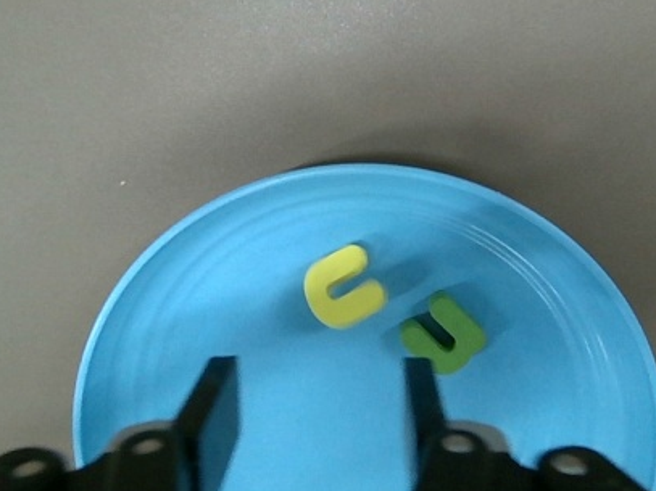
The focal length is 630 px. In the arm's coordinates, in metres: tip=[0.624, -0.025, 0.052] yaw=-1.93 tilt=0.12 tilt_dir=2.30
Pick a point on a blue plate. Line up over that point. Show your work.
Blue plate: pixel (566, 372)
Spot straight below the gripper: (334, 318)
Error right in the picture ≈ 0.079 m
Error up in the picture ≈ -0.024 m
Picture right, in the arm's axes = (cos(yaw), sin(yaw)) = (cos(-1.93), sin(-1.93)) = (-0.352, -0.936)
Picture up, in the arm's axes = (-sin(yaw), cos(yaw)) = (0.936, -0.352)
Move = error right × picture right + error up × picture up = 0.079 × (-0.352, -0.936) + (-0.024) × (0.936, -0.352) = (-0.050, -0.065) m
Target = tip + move = (0.624, -0.025) + (-0.050, -0.065) = (0.574, -0.090) m
Length of the move = √((-0.050)² + (-0.065)²) = 0.082 m
Lined up to begin with (within 0.02 m)? 0.082 ≥ 0.02, so no
